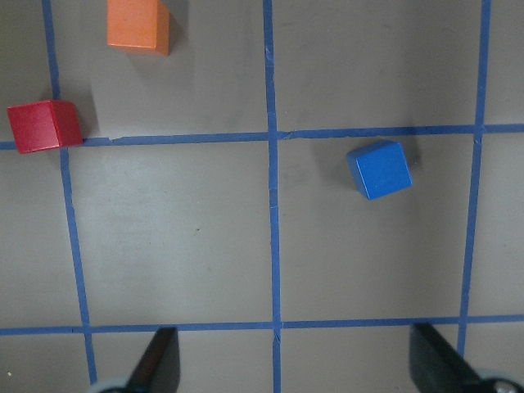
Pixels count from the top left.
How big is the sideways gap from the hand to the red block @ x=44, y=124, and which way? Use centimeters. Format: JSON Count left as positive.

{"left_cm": 23.9}

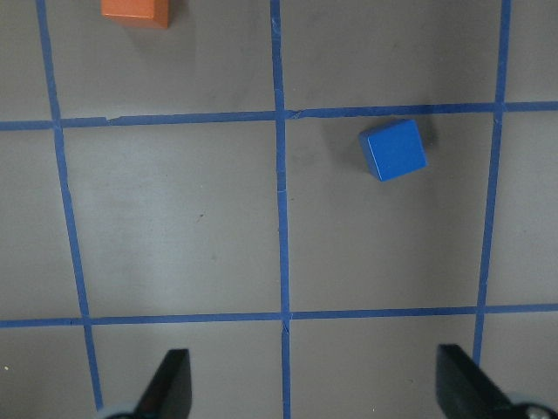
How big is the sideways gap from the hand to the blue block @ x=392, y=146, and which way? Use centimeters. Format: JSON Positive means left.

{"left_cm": -9.7}

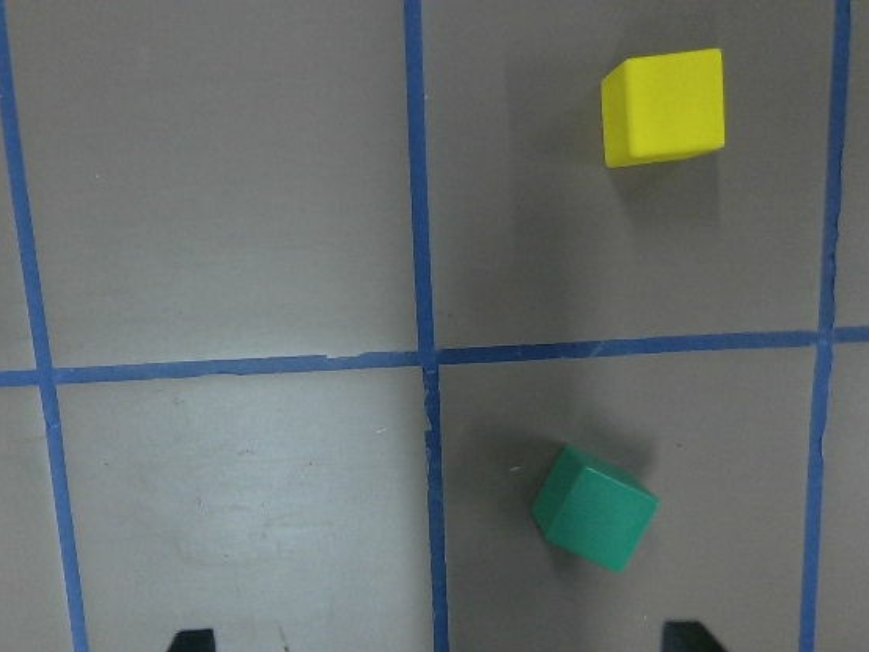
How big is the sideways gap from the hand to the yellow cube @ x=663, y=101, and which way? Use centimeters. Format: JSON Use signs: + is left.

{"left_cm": -13.4}

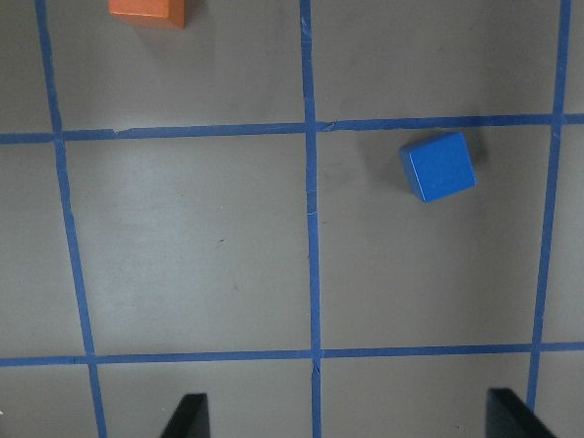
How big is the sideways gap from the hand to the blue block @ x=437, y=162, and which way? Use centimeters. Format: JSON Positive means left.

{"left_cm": -9.7}

